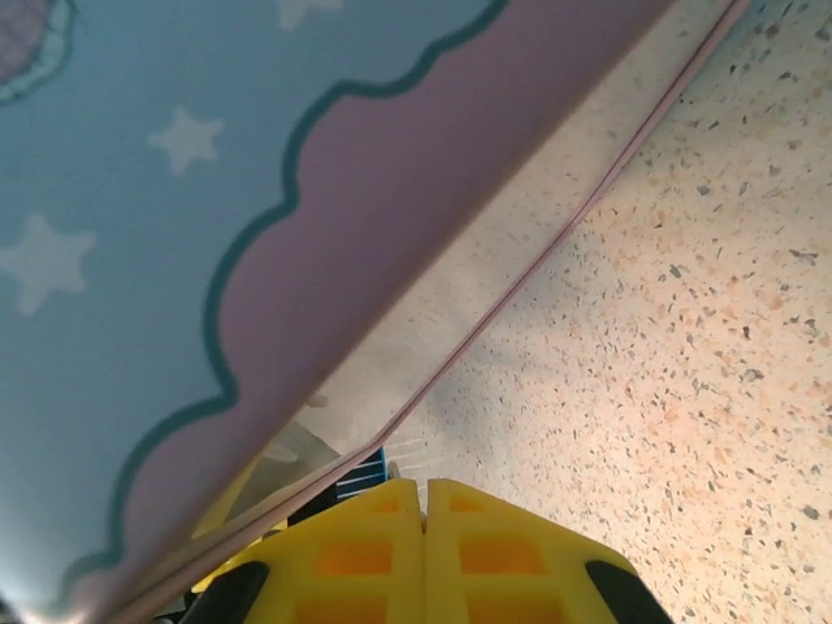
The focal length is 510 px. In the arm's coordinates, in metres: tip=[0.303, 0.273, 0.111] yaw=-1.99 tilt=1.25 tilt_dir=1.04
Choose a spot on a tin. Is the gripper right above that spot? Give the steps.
Tin: pixel (195, 195)
Spot straight below the gripper: (825, 408)
Error right in the picture ≈ 0.014 m, after correcting for the viewing angle (in raw pixels, the point is left of the landing spot)
Error up in the picture ≈ 0.059 m
Picture right, in the arm's axes = (cos(yaw), sin(yaw)) = (cos(-1.99), sin(-1.99)) = (-0.407, -0.913)
Picture up, in the arm's axes = (-sin(yaw), cos(yaw)) = (0.913, -0.407)
Move = error right · picture right + error up · picture up = 0.014 · (-0.407, -0.913) + 0.059 · (0.913, -0.407) = (0.048, -0.037) m
Target = tip + move = (0.303, 0.273) + (0.048, -0.037) = (0.351, 0.236) m
Distance to move = √(0.048² + (-0.037)²) = 0.061 m
Lined up (within 0.02 m)? 0.061 ≥ 0.02, so no
